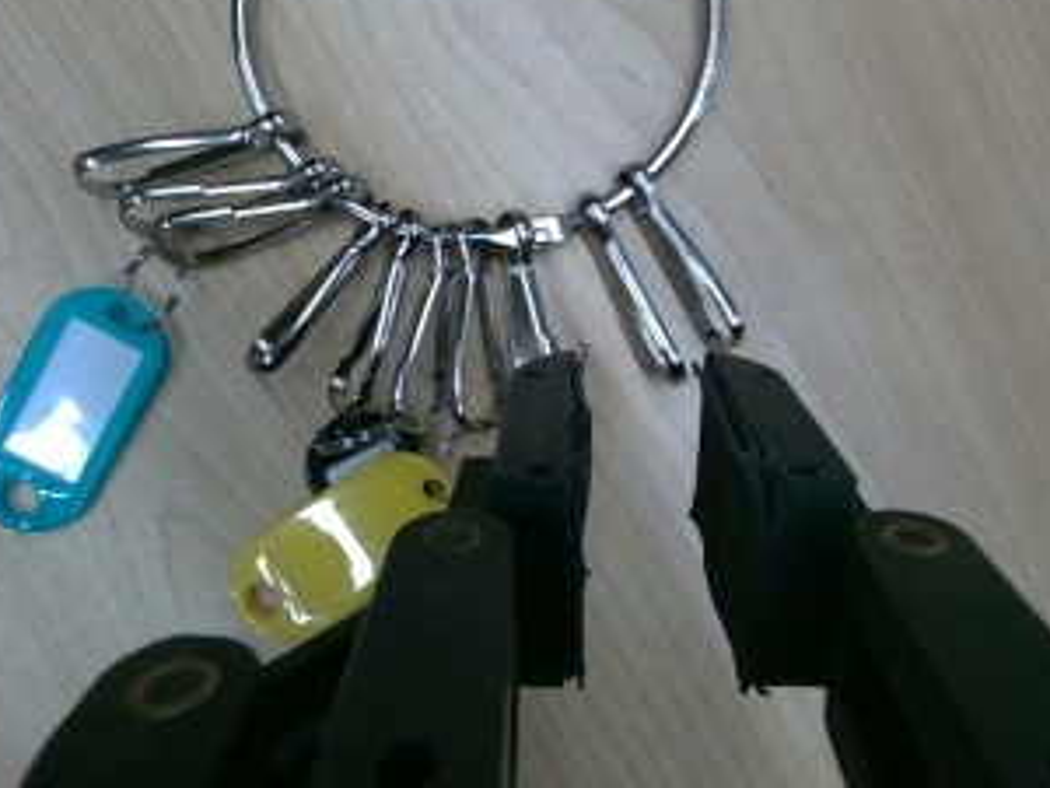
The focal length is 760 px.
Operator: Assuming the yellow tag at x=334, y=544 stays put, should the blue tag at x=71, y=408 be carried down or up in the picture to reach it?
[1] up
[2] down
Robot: 2
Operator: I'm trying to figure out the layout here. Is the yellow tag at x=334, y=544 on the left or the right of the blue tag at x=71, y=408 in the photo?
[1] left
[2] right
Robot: 2
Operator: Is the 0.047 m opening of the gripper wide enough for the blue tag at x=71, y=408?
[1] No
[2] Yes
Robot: 2
